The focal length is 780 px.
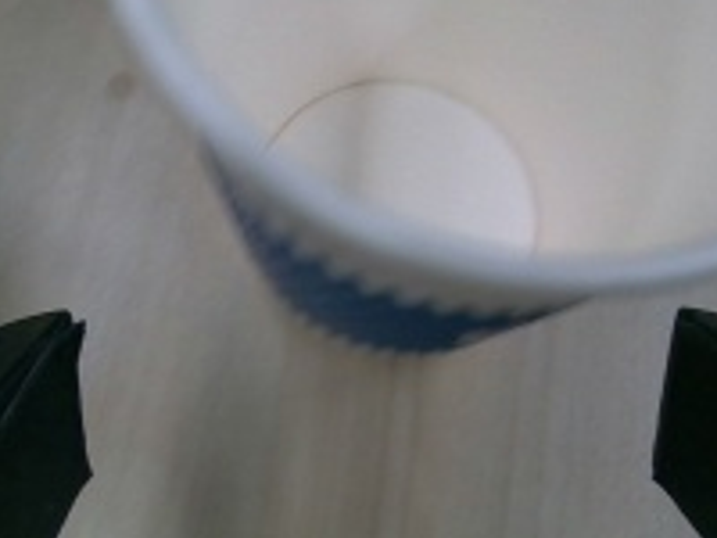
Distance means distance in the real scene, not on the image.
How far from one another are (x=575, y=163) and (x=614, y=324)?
0.033m

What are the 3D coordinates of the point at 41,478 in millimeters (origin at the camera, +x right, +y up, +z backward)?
(-34, -23, -81)

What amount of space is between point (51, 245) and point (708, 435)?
0.120m

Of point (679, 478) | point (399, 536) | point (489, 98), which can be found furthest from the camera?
point (489, 98)

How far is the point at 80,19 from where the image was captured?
16.5 cm

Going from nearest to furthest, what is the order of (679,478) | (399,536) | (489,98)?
(679,478) < (399,536) < (489,98)

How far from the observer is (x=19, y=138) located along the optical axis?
0.156 m

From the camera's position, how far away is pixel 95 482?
5.43 inches

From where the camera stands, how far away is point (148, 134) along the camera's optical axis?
0.159 m

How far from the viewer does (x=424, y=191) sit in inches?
6.41

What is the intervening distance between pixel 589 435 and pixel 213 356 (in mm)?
74

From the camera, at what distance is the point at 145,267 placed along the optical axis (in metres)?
0.151

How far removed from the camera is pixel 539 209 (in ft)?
0.538

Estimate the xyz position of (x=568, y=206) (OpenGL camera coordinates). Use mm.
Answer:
(40, 12, -156)

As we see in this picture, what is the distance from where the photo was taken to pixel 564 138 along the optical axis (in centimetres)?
15.5

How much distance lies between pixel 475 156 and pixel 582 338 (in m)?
0.043

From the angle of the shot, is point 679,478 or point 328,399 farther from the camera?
point 328,399

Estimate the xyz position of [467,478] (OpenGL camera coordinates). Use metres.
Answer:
(0.020, -0.040, -0.147)

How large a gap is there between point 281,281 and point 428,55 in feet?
0.199

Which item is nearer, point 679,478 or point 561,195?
point 679,478

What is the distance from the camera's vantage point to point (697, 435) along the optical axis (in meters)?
0.085

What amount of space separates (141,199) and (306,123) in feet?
0.124
